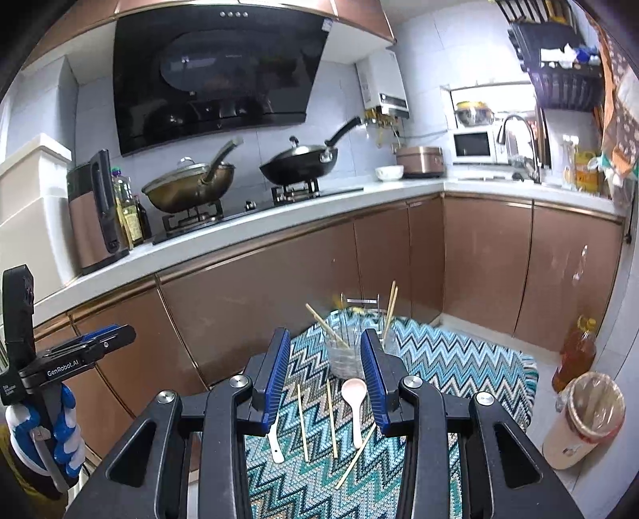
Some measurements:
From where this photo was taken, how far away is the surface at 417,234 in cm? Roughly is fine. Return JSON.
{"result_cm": 96}
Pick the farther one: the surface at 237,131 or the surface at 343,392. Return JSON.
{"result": "surface at 237,131"}
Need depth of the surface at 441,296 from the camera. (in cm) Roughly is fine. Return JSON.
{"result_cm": 122}
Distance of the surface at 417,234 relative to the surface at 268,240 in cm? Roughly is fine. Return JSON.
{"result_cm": 64}
